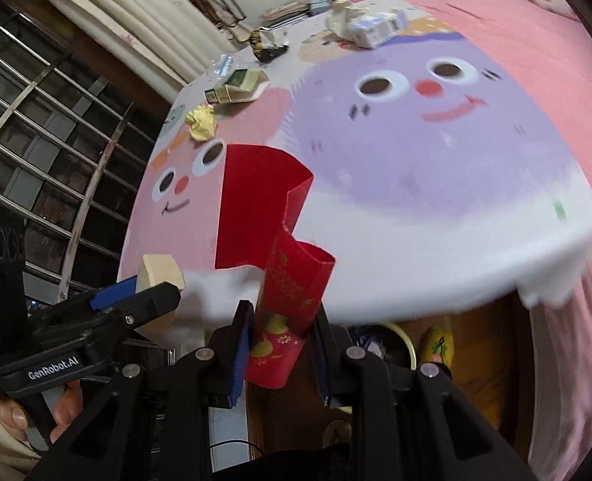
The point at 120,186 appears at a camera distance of 65 cm.
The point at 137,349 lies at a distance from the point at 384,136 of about 76 cm.
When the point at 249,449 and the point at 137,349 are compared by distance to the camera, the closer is the point at 137,349.
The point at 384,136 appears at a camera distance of 21 cm.
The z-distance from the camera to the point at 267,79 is 35 cm.
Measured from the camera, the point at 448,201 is 16 cm away.
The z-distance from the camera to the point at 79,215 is 50 cm.
